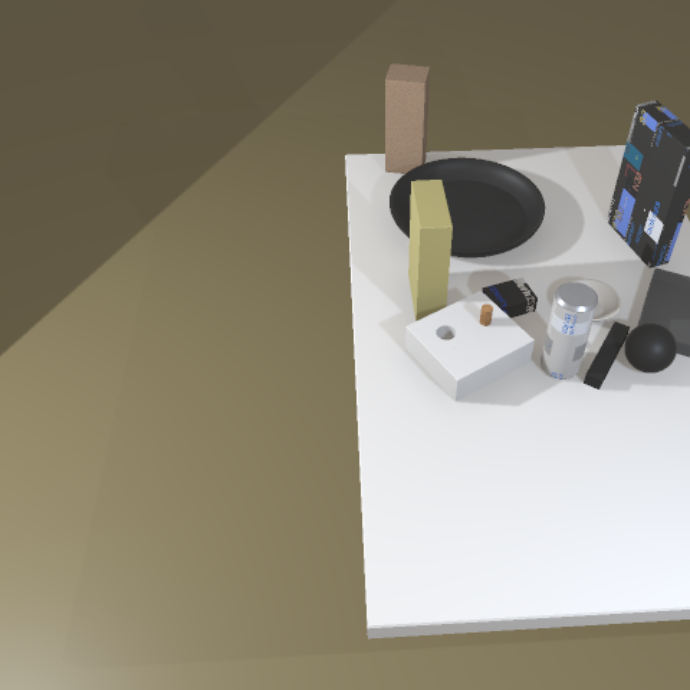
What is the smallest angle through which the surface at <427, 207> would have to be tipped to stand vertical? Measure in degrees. 90
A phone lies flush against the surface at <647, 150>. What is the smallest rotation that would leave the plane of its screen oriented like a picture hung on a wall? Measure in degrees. 0
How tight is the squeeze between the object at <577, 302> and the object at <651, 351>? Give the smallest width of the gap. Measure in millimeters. 56
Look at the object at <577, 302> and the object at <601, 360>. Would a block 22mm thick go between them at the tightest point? No.
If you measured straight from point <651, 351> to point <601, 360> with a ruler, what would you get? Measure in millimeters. 67
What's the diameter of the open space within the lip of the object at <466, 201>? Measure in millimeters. 245
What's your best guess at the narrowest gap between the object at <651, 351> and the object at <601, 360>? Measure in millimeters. 7
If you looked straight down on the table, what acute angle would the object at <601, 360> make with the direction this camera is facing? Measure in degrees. 35
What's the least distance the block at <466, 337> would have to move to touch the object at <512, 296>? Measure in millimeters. 6
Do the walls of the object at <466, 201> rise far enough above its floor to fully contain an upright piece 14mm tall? Yes.
